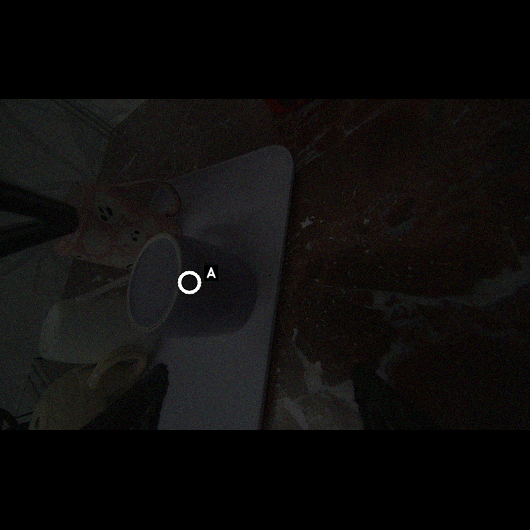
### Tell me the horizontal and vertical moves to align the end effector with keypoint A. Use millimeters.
left 47 mm and up 19 mm

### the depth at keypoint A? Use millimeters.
132 mm

